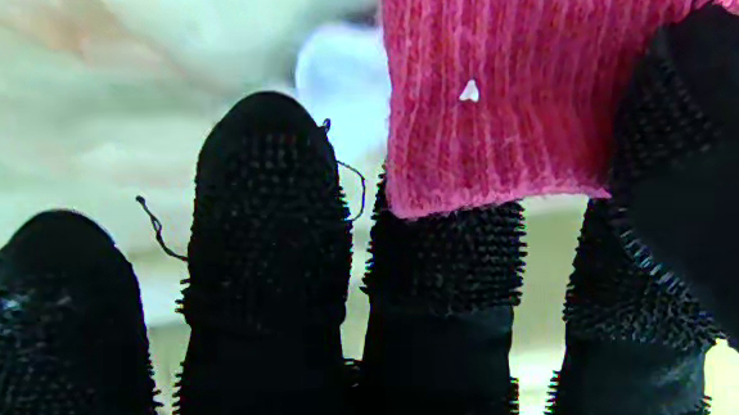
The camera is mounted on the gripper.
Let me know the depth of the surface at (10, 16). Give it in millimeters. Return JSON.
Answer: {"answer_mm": 178}
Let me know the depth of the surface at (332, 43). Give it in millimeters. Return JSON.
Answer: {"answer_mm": 184}
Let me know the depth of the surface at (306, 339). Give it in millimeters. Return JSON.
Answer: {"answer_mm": 93}
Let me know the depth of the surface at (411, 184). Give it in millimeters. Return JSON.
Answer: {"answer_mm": 97}
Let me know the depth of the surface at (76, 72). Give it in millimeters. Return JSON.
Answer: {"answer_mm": 207}
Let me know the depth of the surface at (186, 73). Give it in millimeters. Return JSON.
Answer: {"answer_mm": 211}
